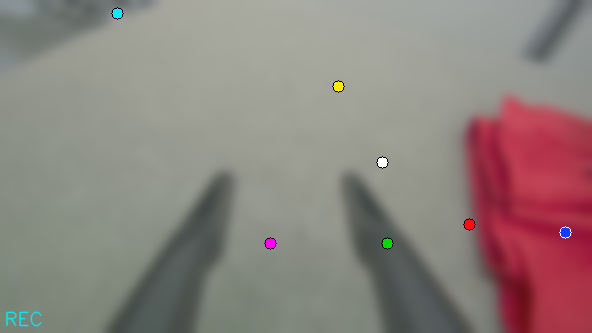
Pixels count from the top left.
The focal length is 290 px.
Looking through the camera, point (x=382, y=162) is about 182 mm away.
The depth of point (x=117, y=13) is 1143 mm.
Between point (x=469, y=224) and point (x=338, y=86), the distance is 141 mm.
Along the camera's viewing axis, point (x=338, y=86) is 237 mm out.
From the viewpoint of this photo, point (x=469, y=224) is 156 mm away.
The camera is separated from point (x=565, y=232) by 140 mm.
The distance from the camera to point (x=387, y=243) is 75 mm.
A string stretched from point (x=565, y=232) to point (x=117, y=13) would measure 1491 mm.
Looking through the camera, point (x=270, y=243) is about 144 mm away.
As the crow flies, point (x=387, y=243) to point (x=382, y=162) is 114 mm.
